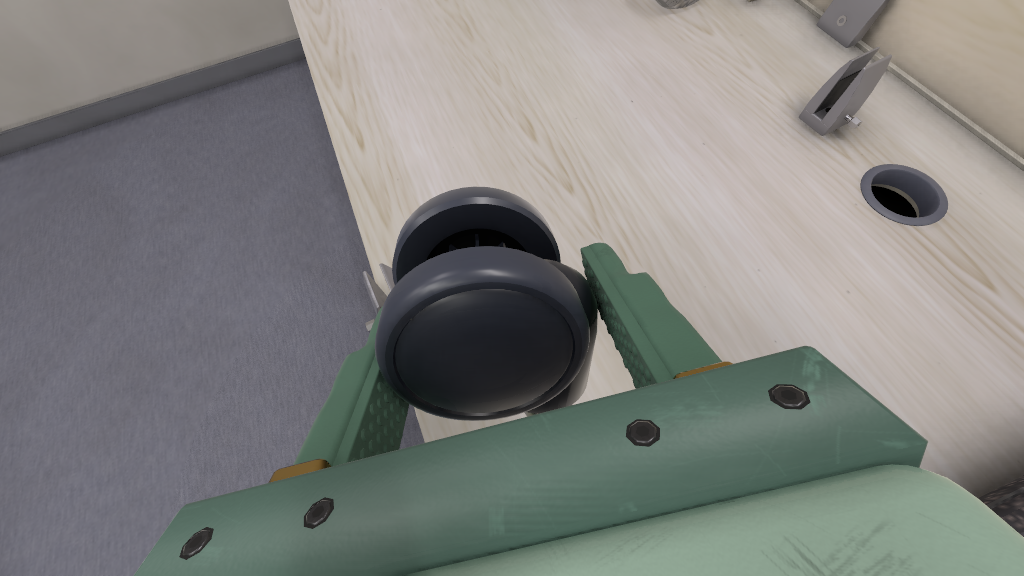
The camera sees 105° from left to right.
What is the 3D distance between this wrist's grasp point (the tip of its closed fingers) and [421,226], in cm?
4.2

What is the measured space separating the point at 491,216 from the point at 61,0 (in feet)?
6.88

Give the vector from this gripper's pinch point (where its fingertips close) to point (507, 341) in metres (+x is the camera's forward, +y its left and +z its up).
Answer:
(-0.049, -0.004, -0.011)

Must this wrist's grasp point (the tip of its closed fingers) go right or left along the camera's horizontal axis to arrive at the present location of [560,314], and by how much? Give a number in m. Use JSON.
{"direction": "right", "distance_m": 0.018}

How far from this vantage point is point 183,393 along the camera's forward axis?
1106 millimetres

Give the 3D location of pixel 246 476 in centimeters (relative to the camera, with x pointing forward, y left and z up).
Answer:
(100.2, 67.5, -47.9)

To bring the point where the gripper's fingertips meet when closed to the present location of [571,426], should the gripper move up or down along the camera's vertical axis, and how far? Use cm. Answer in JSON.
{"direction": "down", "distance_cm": 1.9}

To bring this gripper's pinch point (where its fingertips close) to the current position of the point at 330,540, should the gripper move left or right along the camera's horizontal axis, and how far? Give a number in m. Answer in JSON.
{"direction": "left", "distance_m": 0.020}

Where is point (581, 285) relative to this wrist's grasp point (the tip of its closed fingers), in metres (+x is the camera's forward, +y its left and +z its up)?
(-0.027, -0.027, 0.003)

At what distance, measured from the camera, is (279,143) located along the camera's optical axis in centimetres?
150.5

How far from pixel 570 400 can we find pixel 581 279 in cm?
4.4

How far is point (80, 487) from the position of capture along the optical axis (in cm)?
101.6

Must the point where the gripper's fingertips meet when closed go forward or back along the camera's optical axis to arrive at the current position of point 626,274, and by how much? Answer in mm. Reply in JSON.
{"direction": "back", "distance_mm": 34}

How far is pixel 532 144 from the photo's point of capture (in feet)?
1.38

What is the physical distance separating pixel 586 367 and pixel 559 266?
0.04 m

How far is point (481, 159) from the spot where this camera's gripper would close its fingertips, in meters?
0.30

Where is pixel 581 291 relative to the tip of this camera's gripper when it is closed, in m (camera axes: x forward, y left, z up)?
(-0.029, -0.027, 0.002)

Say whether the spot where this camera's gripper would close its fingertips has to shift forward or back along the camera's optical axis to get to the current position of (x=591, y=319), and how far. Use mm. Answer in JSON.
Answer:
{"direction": "back", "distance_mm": 28}

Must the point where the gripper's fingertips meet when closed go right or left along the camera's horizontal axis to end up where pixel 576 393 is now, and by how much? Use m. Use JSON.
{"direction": "right", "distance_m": 0.028}

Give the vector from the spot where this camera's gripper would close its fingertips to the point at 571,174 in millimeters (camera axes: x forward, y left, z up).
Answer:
(247, -66, 118)
